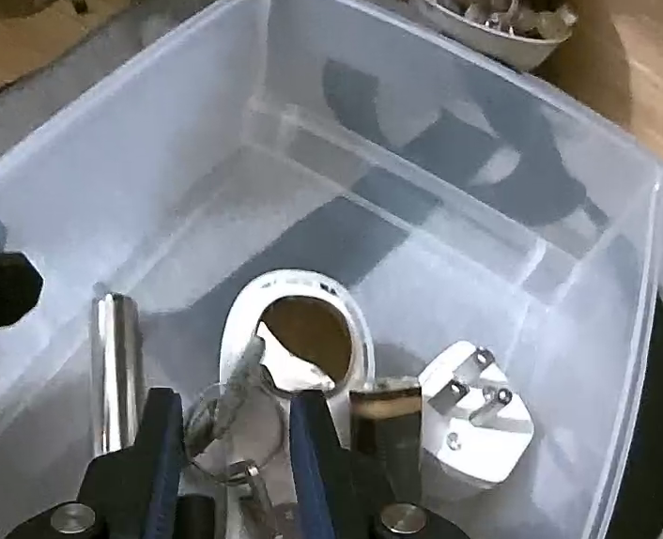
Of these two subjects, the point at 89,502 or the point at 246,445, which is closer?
the point at 89,502

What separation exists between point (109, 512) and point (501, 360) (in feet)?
0.532

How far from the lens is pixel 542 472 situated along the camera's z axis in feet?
0.476

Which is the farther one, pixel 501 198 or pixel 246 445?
pixel 501 198

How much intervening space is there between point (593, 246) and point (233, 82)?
152 millimetres

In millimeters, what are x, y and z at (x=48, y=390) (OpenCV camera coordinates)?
(-88, 39, 165)

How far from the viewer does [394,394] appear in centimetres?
13.9

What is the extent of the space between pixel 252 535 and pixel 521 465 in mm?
83

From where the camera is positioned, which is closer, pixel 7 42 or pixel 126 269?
pixel 126 269

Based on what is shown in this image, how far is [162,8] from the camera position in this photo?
27.2 centimetres

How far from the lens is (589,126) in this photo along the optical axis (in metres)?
0.178

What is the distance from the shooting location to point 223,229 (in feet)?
0.711

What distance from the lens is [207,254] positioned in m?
0.209

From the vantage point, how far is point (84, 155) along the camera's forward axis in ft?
0.486

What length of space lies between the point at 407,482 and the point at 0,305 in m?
0.103

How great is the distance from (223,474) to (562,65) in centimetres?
35.2

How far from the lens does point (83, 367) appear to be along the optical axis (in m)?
0.173

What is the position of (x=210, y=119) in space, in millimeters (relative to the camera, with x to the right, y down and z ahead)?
(-44, -56, 210)

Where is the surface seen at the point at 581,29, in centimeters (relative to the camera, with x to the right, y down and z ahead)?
(17.4, -15.8, 34.2)

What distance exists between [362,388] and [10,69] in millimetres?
264

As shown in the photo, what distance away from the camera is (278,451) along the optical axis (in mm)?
140

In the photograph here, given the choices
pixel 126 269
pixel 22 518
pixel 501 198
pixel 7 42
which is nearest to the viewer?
pixel 22 518

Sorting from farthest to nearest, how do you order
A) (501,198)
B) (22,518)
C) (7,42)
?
(7,42) → (501,198) → (22,518)
